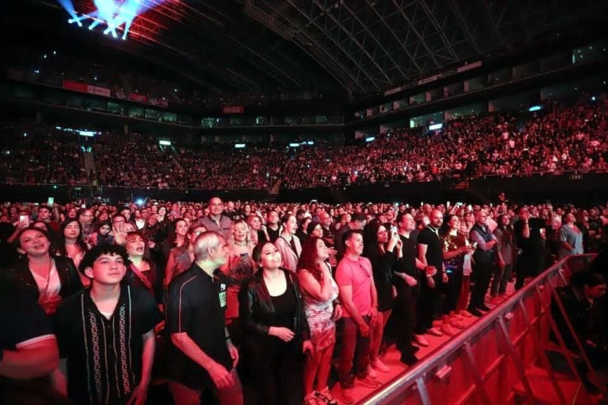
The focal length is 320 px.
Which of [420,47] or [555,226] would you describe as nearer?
[555,226]

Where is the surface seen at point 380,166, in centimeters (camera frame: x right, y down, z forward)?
(601, -280, 2486)

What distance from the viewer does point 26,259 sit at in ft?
8.70

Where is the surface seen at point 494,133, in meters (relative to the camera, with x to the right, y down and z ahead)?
(12.02, -4.37, 20.03)

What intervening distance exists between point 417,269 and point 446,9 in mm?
24660

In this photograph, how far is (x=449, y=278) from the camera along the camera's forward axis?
5.30 m

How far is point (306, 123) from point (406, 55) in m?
13.7

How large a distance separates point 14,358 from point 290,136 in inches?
1627

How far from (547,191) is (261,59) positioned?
94.6ft

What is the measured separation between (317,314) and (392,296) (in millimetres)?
1474

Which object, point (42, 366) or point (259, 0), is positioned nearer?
point (42, 366)

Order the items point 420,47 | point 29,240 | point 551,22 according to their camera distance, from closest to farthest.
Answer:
point 29,240 → point 551,22 → point 420,47

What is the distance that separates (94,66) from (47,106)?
28.8ft

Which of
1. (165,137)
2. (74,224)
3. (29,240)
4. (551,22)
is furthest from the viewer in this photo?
(165,137)

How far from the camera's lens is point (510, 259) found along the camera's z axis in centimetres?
664

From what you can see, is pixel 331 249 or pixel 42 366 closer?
pixel 42 366

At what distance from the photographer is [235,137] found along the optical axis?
41812 millimetres

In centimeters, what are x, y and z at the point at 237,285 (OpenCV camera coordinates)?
(-78, 98, 377)

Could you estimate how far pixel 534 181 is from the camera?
13.3 metres

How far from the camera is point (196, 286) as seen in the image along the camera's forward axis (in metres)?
2.19

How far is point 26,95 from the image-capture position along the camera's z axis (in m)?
30.0

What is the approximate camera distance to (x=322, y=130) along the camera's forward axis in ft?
125

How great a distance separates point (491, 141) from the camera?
1911cm
